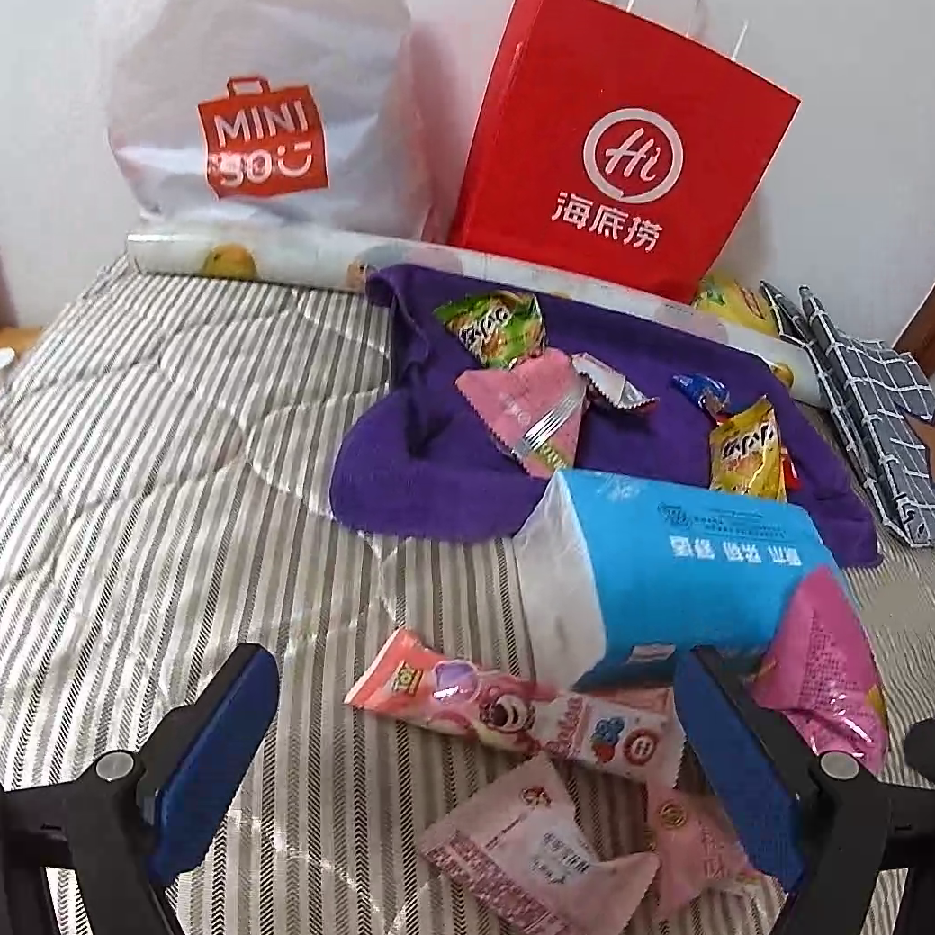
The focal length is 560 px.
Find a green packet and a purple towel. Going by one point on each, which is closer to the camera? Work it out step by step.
Green packet: pixel (494, 326), depth ≈ 33.1 cm
Purple towel: pixel (396, 469), depth ≈ 23.1 cm
Comparison: 23.1 < 33.1
Closer: purple towel
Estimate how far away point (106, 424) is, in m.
0.245
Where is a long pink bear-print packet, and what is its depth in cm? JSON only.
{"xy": [514, 707], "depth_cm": 18.5}
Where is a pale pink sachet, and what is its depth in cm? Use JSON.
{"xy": [539, 856], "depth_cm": 15.4}
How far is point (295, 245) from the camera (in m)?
0.346
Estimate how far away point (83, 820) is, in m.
0.052
